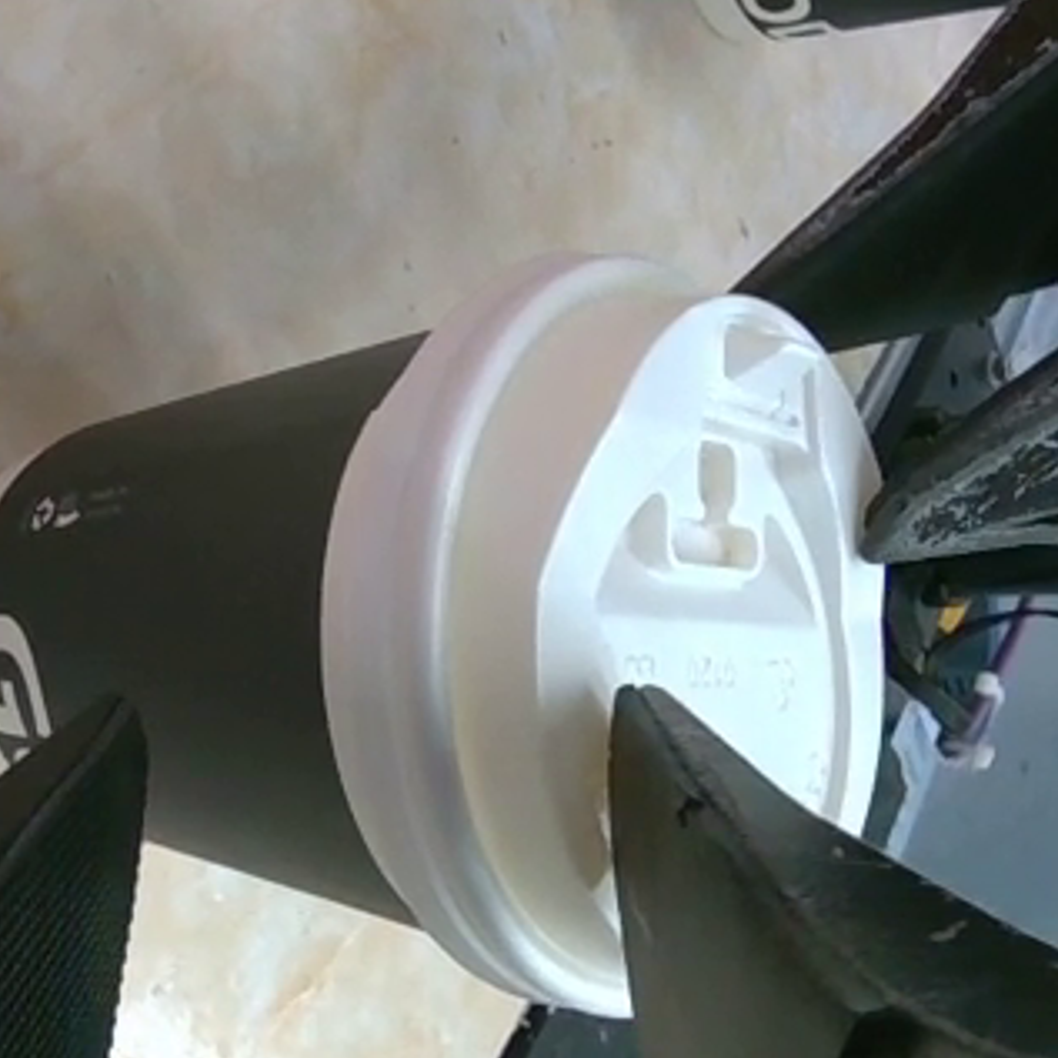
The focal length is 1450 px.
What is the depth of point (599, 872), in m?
0.147
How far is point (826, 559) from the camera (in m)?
0.182
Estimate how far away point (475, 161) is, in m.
0.329
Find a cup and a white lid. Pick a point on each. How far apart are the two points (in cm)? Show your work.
Cup: at (365, 555), depth ≈ 14.4 cm
White lid: at (612, 478), depth ≈ 14.5 cm
Gap across the image ≈ 2.6 cm
Depth gap = 14.5 - 14.4 = 0.1 cm
Distance = √(gap across the image² + depth gap²) = √(2.6² + 0.1²) = 2.6 cm
